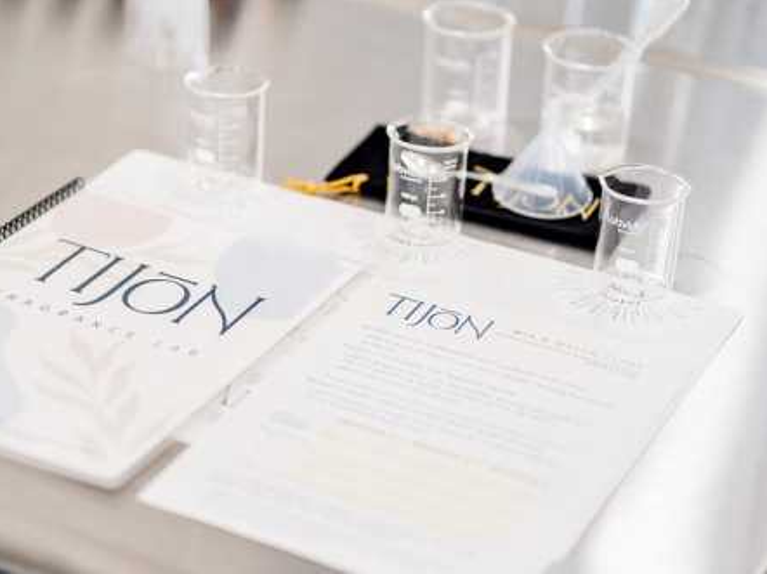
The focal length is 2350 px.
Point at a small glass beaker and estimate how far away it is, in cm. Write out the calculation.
Location: (589, 92)
Opposite edges: (576, 28), (604, 169)
Apparent size = sqrt((604 - 576)**2 + (169 - 28)**2) = 144 px
Physical size ~ 8.5 cm
Depth = focal length * physical size / apparent size = 2350 * 8.5 / 144 = 138.7 cm
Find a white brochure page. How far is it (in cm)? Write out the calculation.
Location: (450, 417)
Opposite edges: (148, 500), (731, 328)
Apparent size = sqrt((731 - 148)**2 + (500 - 328)**2) = 608 px
Physical size ~ 29.6 cm
Depth = focal length * physical size / apparent size = 2350 * 29.6 / 608 = 114.4 cm
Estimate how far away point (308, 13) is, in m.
1.605
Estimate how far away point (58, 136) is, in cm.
142.2
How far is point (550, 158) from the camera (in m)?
1.353
